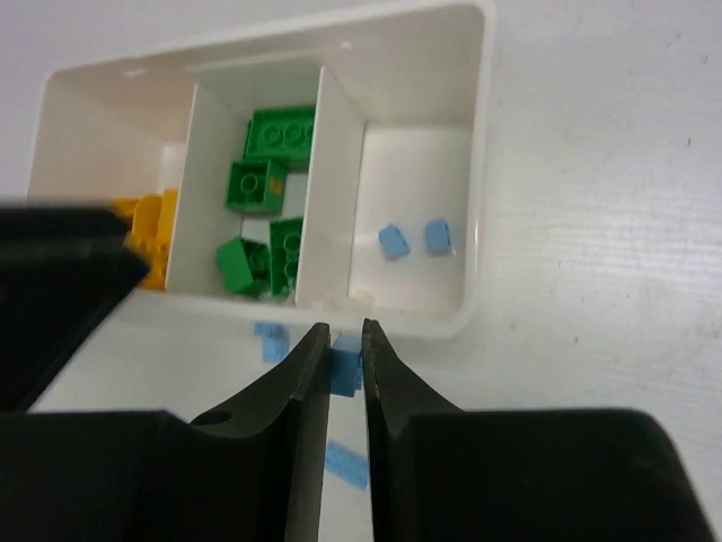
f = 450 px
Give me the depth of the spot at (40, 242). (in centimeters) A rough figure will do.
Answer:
14 cm.
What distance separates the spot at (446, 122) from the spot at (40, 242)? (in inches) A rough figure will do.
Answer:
8 in.
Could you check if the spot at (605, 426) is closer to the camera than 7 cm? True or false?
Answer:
True.
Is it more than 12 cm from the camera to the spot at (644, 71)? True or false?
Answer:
True.
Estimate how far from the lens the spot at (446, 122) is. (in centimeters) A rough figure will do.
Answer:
27 cm.
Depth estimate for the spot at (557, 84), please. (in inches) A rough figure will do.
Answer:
10 in.
